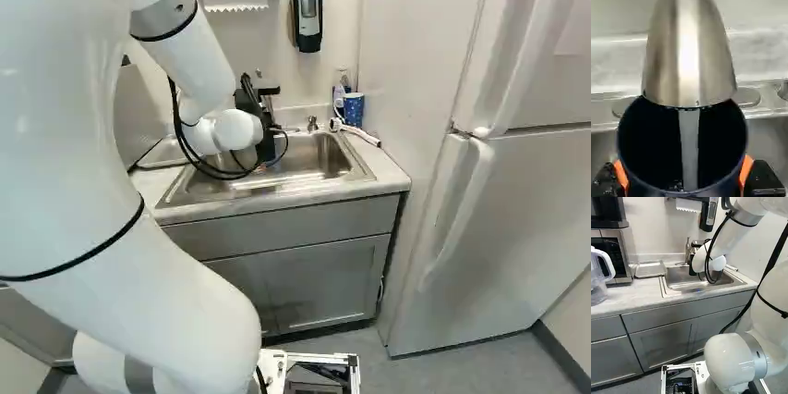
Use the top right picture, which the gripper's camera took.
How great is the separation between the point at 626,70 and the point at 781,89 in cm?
29.5

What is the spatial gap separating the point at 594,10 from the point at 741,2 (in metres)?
0.26

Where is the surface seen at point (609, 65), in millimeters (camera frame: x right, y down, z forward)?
(-153, -62, 412)

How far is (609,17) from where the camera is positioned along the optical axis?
1.280 ft

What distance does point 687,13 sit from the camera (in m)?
0.12

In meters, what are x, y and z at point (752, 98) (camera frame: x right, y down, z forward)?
(0.110, 0.003, 0.381)

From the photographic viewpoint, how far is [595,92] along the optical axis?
0.42 meters

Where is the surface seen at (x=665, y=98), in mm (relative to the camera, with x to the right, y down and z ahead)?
(-11, 1, 102)

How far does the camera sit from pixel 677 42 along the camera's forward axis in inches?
4.28

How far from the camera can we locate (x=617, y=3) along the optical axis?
1.244 feet

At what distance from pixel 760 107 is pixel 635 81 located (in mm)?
243

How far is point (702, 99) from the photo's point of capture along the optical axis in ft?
0.33

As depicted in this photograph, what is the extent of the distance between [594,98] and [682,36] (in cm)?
35.0

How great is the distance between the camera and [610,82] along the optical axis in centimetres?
42.9

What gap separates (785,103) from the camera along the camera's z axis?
0.38 metres

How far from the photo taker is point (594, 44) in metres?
0.39
